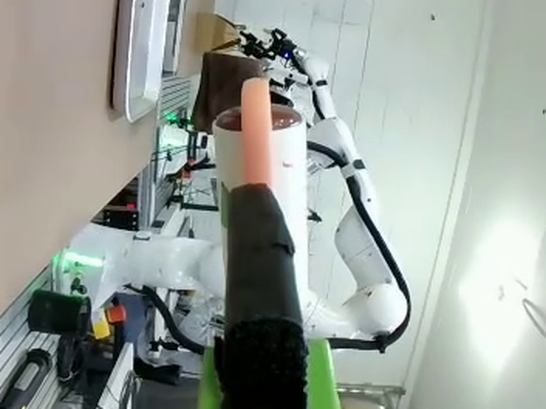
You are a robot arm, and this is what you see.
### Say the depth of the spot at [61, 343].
Approximately 1.12m

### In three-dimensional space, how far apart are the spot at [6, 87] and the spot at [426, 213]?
Approximately 4.28m

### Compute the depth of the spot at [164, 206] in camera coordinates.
Approximately 2.63m

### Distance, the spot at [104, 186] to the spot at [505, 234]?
Approximately 3.17m

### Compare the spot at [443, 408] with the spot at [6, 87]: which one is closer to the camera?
The spot at [6, 87]

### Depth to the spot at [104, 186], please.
Approximately 0.87m

